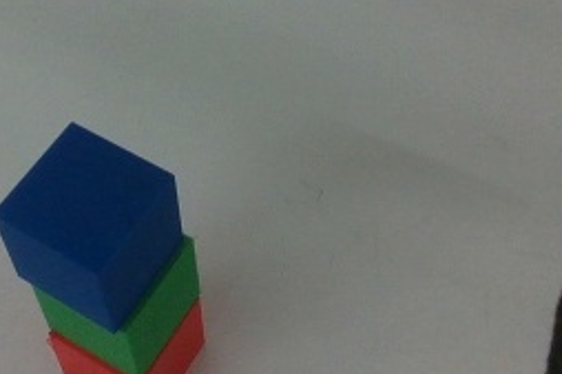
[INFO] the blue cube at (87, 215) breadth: 0.07 m
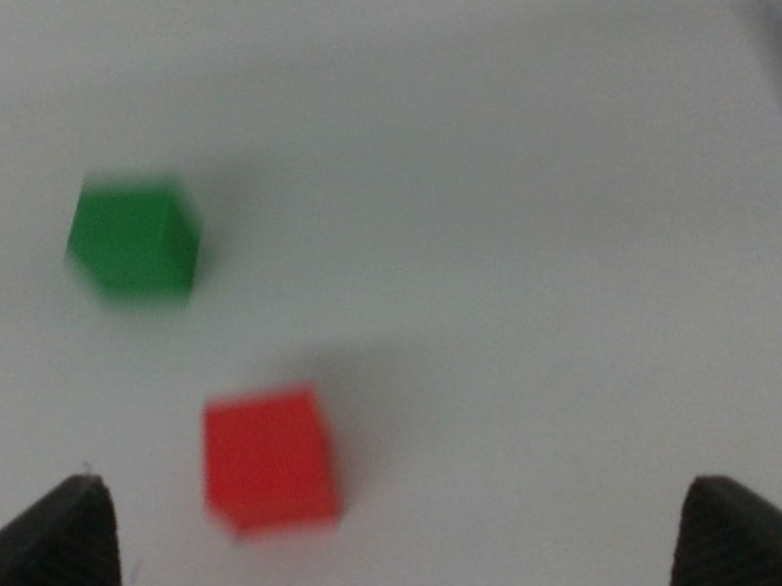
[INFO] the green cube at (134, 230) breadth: 0.07 m
